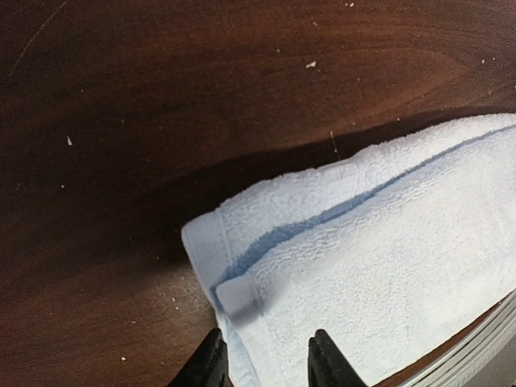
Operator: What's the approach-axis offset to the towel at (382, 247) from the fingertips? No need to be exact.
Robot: The towel at (382, 247): 5 centimeters.
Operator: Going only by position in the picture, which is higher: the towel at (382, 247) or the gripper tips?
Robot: In the picture, the towel at (382, 247) appears higher than the gripper tips.
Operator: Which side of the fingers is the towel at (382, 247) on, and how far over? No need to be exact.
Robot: I'd say 6 centimeters to the right.
